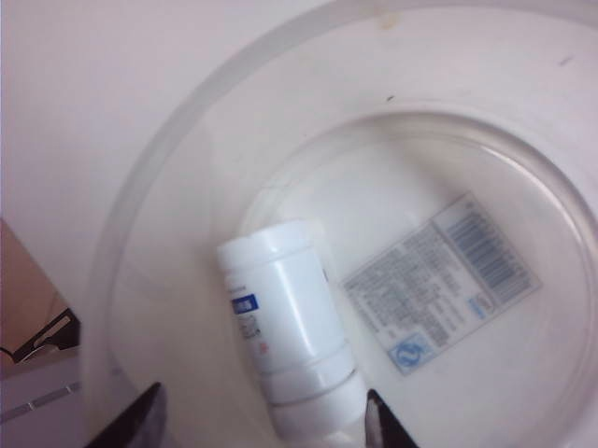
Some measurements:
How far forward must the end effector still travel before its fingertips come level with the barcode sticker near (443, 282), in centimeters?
5.9 cm forward.
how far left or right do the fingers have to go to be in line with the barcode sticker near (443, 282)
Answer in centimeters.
5.8 cm right to line up with the barcode sticker near (443, 282).
